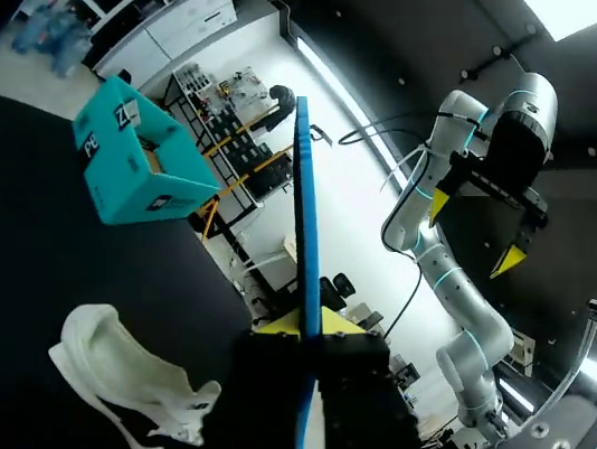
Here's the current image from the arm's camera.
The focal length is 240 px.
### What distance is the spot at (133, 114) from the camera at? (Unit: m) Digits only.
0.47

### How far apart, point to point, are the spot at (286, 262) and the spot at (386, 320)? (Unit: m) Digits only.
1.88

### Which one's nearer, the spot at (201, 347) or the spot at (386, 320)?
spot at (201, 347)

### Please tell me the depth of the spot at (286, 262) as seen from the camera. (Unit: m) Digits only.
3.41

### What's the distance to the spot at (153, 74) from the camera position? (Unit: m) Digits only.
2.21

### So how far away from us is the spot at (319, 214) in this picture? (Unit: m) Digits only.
3.23

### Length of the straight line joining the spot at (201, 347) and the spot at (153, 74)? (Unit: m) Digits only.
3.37

